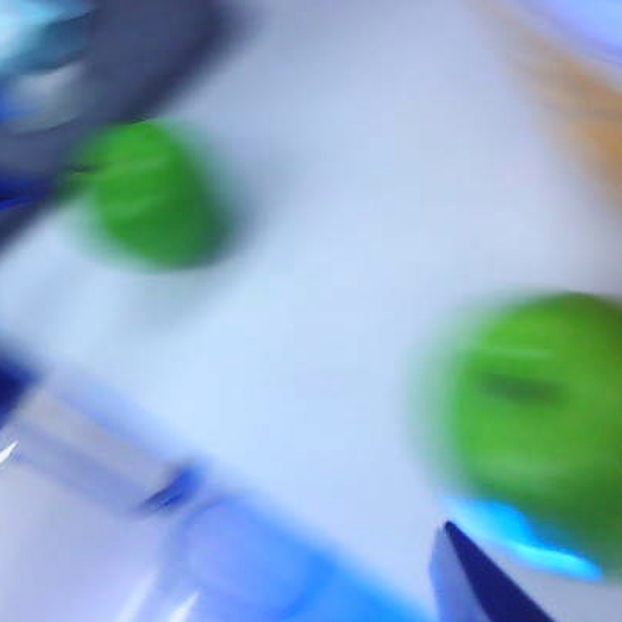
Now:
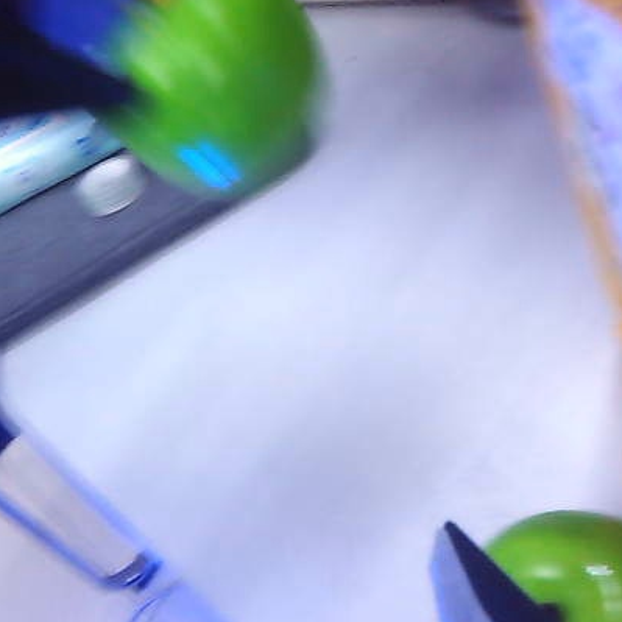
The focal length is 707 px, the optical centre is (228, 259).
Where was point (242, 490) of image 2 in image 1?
[226, 352]
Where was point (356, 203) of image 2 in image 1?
[311, 59]
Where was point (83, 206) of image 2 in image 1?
[39, 117]
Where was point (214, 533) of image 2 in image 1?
[203, 396]
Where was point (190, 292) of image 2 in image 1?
hidden
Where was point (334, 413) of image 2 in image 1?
[308, 263]
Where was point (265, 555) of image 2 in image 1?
[254, 406]
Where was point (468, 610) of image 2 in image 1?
on the gripper
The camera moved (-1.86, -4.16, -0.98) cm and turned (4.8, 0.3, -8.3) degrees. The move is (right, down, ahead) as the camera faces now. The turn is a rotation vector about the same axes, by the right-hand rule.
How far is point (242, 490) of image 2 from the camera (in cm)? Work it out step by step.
Match in image 1: (226, 352)
Lens distortion: small
Corrected for the turn = (226, 352) rotated by (-4.8, -0.3, 8.3) degrees = (204, 411)
Shift in y = 411 - 490 = -79 px
Pixels from centre = 411 - 259 = 152 px
Depth = (focal length * move down - pixels from centre * move ahead) / shift = (707 * (-4.16) - 152 * (-0.98)) / (-79) = (-2941.12 - (-148.96)) / (-79) = -2792.16 / (-79) = 35.3 cm
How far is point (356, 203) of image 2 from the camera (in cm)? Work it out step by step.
Match in image 1: (311, 59)
Lens distortion: small
Corrected for the turn = (311, 59) rotated by (-4.8, -0.3, 8.3) degrees = (329, 135)
Shift in y = 135 - 203 = -68 px
Pixels from centre = 135 - 259 = -124 px
Depth = (focal length * move down - pixels from centre * move ahead) / shift = (707 * (-4.16) - (-124) * (-0.98)) / (-68) = (-2941.12 - 121.52) / (-68) = -3062.64 / (-68) = 45.0 cm
